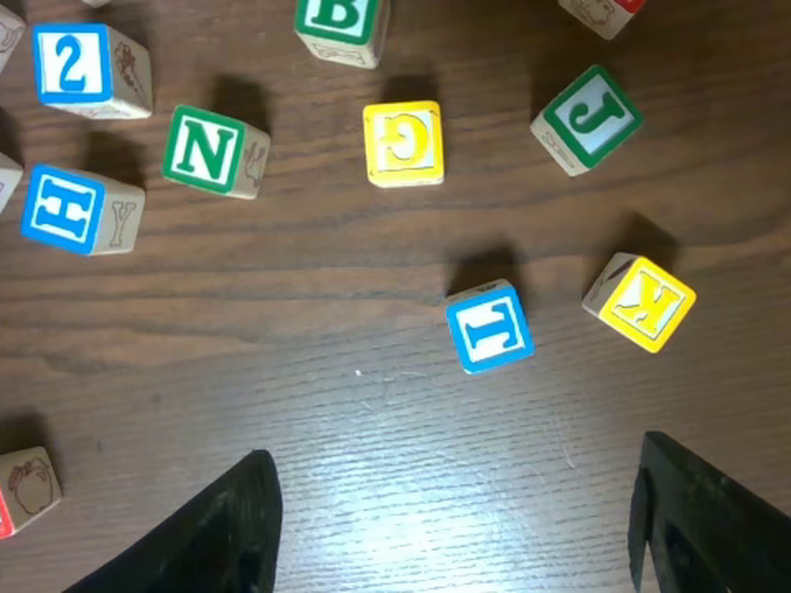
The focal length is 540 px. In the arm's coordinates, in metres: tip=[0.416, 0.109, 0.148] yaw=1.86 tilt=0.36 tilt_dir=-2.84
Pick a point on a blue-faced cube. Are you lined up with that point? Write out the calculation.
Blue-faced cube: pixel (485, 310)
Where the gripper would land: (448, 346)
Error right in the picture ≈ 0.015 m
Error up in the picture ≈ 0.021 m
Picture right, in the arm's axes = (cos(yaw), sin(yaw)) = (cos(1.86), sin(1.86)) = (-0.285, 0.958)
Picture up, in the arm's axes = (-sin(yaw), cos(yaw)) = (-0.958, -0.285)
Move = error right × picture right + error up × picture up = 0.015 × (-0.285, 0.958) + 0.021 × (-0.958, -0.285) = (-0.024, 0.008) m
Target = tip + move = (0.416, 0.109) + (-0.024, 0.008) = (0.392, 0.117) m
Distance to move = √((-0.024)² + 0.008²) = 0.025 m
Lined up (within 0.02 m)? 0.025 ≥ 0.02, so no
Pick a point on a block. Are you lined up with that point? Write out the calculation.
Block: pixel (590, 117)
Where the gripper would land: (448, 346)
Error right in the picture ≈ 0.055 m
Error up in the picture ≈ 0.096 m
Picture right, in the arm's axes = (cos(yaw), sin(yaw)) = (cos(1.86), sin(1.86)) = (-0.285, 0.958)
Picture up, in the arm's axes = (-sin(yaw), cos(yaw)) = (-0.958, -0.285)
Move = error right × picture right + error up × picture up = 0.055 × (-0.285, 0.958) + 0.096 × (-0.958, -0.285) = (-0.108, 0.025) m
Target = tip + move = (0.416, 0.109) + (-0.108, 0.025) = (0.308, 0.134) m
Distance to move = √((-0.108)² + 0.025²) = 0.111 m
Lined up (within 0.02 m)? 0.111 ≥ 0.02, so no
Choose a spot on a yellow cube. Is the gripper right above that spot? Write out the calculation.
Yellow cube: pixel (404, 124)
Where the gripper would land: (448, 346)
Error right in the picture ≈ -0.018 m
Error up in the picture ≈ 0.093 m
Picture right, in the arm's axes = (cos(yaw), sin(yaw)) = (cos(1.86), sin(1.86)) = (-0.285, 0.958)
Picture up, in the arm's axes = (-sin(yaw), cos(yaw)) = (-0.958, -0.285)
Move = error right × picture right + error up × picture up = -0.018 × (-0.285, 0.958) + 0.093 × (-0.958, -0.285) = (-0.084, -0.044) m
Target = tip + move = (0.416, 0.109) + (-0.084, -0.044) = (0.332, 0.065) m
Distance to move = √((-0.084)² + (-0.044)²) = 0.095 m
Lined up (within 0.02 m)? 0.095 ≥ 0.02, so no
